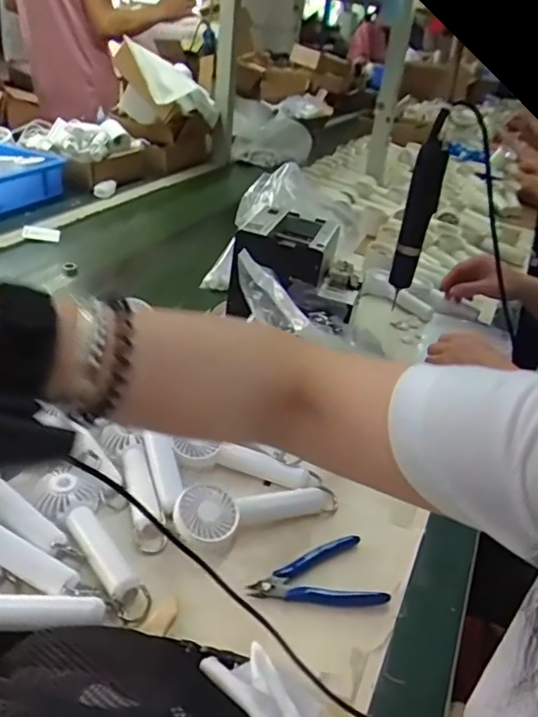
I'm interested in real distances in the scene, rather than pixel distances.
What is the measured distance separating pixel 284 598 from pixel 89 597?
0.517 feet

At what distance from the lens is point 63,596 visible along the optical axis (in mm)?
435

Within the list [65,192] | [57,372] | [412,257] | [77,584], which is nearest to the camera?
[57,372]

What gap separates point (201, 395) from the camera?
322 millimetres

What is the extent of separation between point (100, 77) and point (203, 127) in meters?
0.469

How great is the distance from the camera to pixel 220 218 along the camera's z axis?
1.476 meters

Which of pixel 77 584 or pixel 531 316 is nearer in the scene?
pixel 77 584

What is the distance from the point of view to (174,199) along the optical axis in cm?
139.7

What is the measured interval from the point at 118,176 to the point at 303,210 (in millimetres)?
542

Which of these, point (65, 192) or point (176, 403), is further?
point (65, 192)

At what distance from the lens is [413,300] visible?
37.74 inches

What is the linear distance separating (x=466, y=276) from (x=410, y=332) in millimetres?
122

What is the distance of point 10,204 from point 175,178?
41.9 centimetres

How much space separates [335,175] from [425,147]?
89.0 centimetres

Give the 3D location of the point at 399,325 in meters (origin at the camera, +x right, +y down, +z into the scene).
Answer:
(0.210, -0.053, 0.924)

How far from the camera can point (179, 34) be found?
7.924 feet

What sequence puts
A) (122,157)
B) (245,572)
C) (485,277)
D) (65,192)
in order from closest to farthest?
(245,572)
(485,277)
(65,192)
(122,157)

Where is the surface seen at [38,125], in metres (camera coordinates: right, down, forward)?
(-0.571, -0.578, 1.428)

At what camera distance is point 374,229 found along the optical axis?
1.233 meters

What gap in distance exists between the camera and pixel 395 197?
4.722ft

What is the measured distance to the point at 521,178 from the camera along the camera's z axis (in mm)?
1672

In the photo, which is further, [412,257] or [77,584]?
[412,257]

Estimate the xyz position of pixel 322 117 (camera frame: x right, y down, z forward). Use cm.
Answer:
(22.1, -99.0, 236.4)
